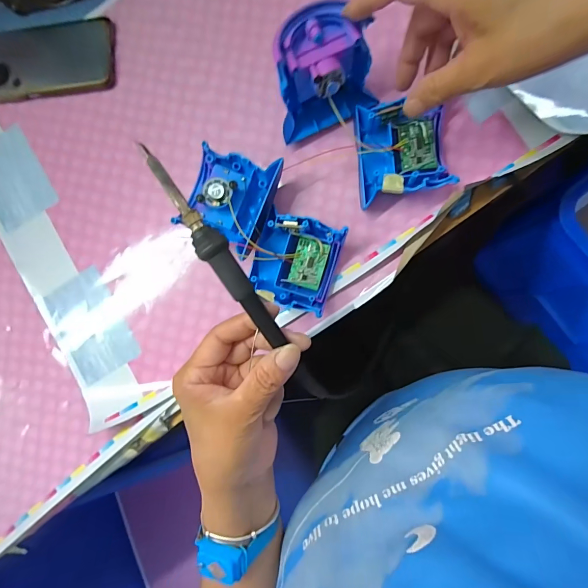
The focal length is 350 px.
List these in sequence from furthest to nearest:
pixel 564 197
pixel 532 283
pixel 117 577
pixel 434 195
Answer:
pixel 117 577, pixel 532 283, pixel 564 197, pixel 434 195

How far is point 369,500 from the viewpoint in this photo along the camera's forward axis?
0.845ft

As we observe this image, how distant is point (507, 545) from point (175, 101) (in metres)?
0.45

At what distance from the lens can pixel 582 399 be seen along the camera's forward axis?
0.706ft

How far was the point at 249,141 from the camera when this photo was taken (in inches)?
13.82

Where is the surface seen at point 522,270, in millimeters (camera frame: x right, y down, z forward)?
(375, -39, 570)

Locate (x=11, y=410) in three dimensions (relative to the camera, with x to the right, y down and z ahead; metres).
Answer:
(-0.304, 0.126, 0.374)

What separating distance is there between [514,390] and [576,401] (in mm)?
38

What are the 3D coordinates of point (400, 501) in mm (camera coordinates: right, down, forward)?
(75, 145, 243)

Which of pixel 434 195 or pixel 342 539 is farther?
pixel 434 195

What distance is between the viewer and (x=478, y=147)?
0.32 metres

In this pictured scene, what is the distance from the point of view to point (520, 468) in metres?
0.20

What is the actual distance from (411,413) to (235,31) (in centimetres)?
41.7

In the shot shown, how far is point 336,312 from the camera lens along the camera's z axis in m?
0.34

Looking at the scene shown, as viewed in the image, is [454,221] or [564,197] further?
[564,197]

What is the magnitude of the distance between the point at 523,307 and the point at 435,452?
51.1 cm

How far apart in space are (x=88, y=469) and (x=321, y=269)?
1.012 feet

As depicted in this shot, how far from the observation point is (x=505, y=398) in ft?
0.82

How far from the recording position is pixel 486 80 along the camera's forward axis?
0.22 meters

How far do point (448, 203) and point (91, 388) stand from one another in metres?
0.39

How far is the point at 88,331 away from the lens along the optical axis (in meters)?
0.36

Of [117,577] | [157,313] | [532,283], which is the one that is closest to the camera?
[157,313]

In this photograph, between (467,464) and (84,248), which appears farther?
(84,248)
